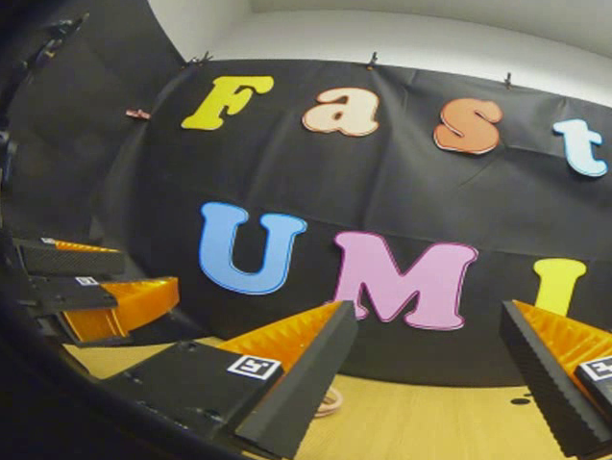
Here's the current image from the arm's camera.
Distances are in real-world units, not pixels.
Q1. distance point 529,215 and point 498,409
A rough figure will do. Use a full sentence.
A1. Taking depth into account, point 529,215 and point 498,409 are 674 mm apart.

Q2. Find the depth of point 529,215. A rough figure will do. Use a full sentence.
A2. The estimated depth of point 529,215 from the camera is 600 mm.

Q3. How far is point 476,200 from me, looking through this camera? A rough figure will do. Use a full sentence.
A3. The estimated depth of point 476,200 from the camera is 656 mm.

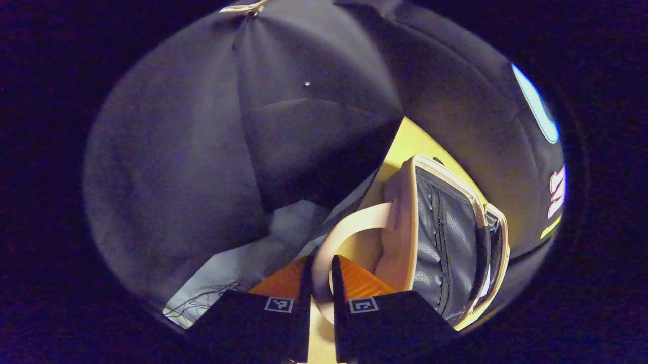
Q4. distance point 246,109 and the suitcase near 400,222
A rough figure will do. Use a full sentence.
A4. Taking depth into account, point 246,109 and the suitcase near 400,222 are 345 mm apart.

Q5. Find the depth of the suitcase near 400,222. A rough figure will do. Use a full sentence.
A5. The estimated depth of the suitcase near 400,222 from the camera is 150 mm.

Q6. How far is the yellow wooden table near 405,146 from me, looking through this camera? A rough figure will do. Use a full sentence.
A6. The estimated depth of the yellow wooden table near 405,146 from the camera is 336 mm.

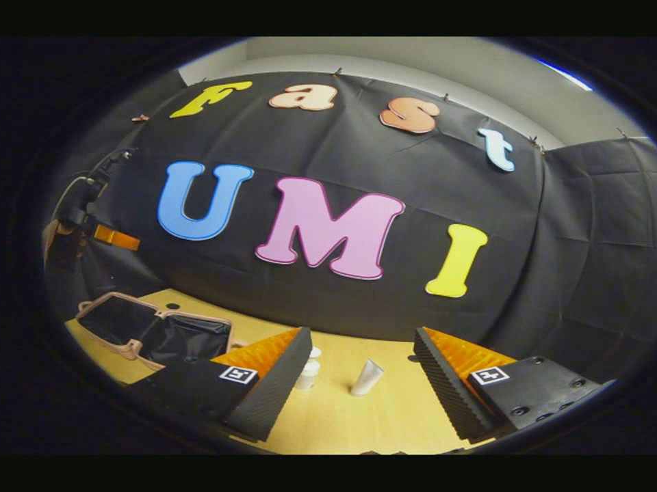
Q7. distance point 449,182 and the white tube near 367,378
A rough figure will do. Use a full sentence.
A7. Taking depth into account, point 449,182 and the white tube near 367,378 are 668 mm apart.

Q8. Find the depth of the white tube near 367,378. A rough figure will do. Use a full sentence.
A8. The estimated depth of the white tube near 367,378 from the camera is 354 mm.

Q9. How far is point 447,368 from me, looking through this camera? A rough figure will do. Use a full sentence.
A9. The estimated depth of point 447,368 from the camera is 71 mm.

